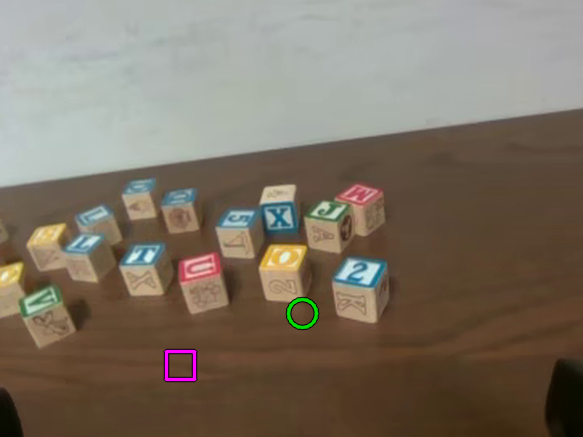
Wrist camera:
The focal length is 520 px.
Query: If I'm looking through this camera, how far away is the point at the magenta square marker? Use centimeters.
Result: 34.1
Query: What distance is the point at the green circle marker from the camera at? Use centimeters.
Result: 36.8
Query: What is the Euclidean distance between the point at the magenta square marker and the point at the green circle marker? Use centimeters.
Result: 9.1
